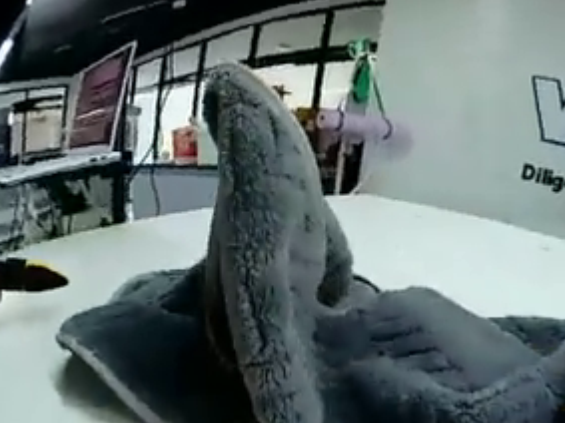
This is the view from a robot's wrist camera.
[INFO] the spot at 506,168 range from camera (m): 2.5
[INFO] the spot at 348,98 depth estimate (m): 2.6
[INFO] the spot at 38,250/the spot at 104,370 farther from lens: spot at 38,250
